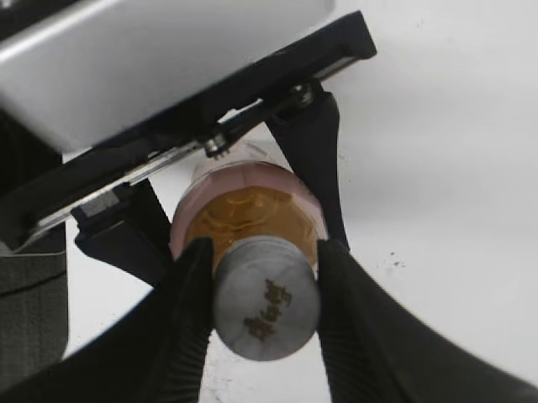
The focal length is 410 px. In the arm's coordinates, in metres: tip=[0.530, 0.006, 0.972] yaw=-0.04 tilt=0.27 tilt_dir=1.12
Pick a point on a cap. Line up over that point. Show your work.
Cap: pixel (266, 297)
Spot straight below the gripper: (266, 272)
Gap right in the image ≈ -0.002 m
Gap up in the image ≈ 0.000 m
Image right, in the arm's axes = (cos(yaw), sin(yaw)) = (cos(-0.04), sin(-0.04)) = (0.999, -0.040)
Image up, in the arm's axes = (-sin(yaw), cos(yaw)) = (0.040, 0.999)
Move = gap right · image right + gap up · image up = -0.002 · (0.999, -0.040) + 0.000 · (0.040, 0.999) = (-0.002, 0.000) m
New position = tip + move = (0.530, 0.006) + (-0.002, 0.000) = (0.528, 0.006) m
Length of the move = √((-0.002)² + 0.000²) = 0.002 m
Already lined up (within 0.02 m)? 0.002 < 0.02, so yes
